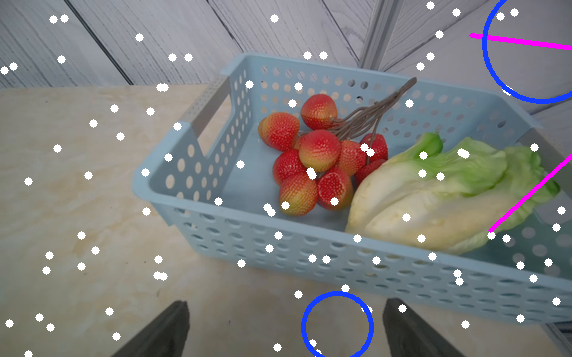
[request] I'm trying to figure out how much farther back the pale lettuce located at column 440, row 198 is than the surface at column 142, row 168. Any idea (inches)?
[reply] 1.2
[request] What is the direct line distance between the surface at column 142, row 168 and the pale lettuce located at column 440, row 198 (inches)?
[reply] 7.2
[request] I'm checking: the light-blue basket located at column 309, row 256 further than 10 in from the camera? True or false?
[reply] False.
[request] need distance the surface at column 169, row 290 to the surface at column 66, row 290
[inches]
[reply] 2.8
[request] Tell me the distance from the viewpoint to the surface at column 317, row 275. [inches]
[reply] 5.7
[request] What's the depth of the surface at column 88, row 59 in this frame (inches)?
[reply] 11.6
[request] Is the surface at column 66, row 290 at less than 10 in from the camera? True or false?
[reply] True.
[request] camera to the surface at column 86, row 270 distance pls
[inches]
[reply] 5.9
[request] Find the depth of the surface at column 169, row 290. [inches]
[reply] 5.8
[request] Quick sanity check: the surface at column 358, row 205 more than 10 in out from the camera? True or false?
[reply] False.
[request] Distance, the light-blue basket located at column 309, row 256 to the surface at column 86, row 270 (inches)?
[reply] 6.6
